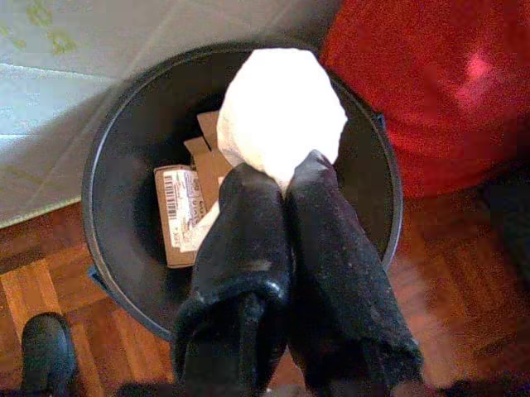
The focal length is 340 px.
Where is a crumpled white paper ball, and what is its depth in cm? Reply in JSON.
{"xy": [281, 112], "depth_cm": 8.1}
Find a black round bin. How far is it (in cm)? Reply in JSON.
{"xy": [108, 148], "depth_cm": 33.0}
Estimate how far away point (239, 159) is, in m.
0.083
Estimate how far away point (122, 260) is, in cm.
32.1
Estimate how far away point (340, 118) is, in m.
0.098
